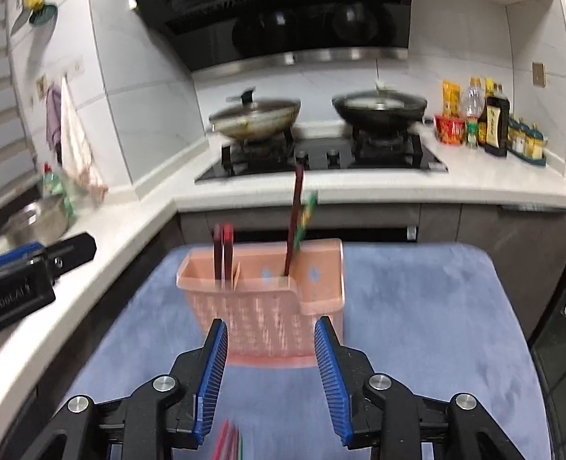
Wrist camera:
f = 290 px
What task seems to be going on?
The robot seems to be sorting stick-like utensils into a pink container.
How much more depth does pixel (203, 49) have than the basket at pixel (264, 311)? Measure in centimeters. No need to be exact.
Looks like 67 centimetres.
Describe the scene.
A kitchen with white counters and tiled walls has a gas stove holding two lidded pans, with bottles and packets to the right. In front is a blue-grey table with a pink divided container holding a few stick-like items, and more thin sticks lie near the bottom edge. Two blue-tipped black gripper fingers reach in from the bottom, and part of another black gripper or arm shows at the left.
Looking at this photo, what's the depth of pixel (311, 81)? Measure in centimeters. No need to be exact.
Roughly 111 centimetres from the viewpoint.
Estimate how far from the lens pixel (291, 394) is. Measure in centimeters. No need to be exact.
About 32 centimetres.
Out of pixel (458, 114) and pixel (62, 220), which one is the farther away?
It would be pixel (458, 114).
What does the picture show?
A robot gripper with blue fingertips faces a pink divided container on a blue-grey table in a kitchen.
